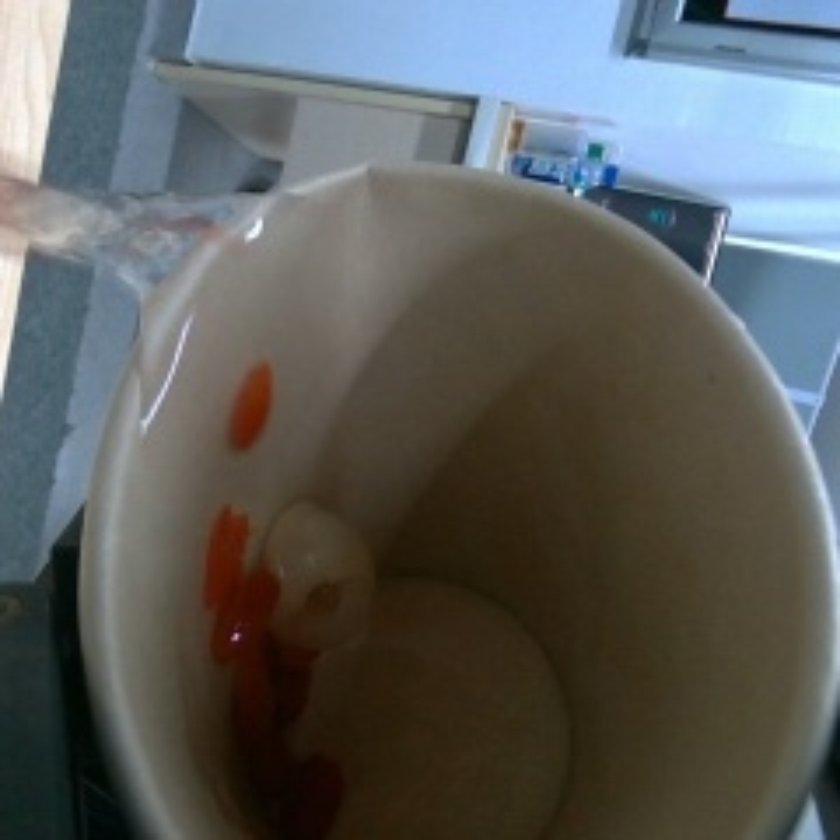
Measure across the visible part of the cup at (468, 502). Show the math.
True size ≈ 7.0 cm
Edge pixels: (89, 502), (824, 502)
Size in the image = 824 − 89 = 735 px
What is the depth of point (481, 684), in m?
0.140
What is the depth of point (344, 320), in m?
0.108
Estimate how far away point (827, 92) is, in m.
1.222
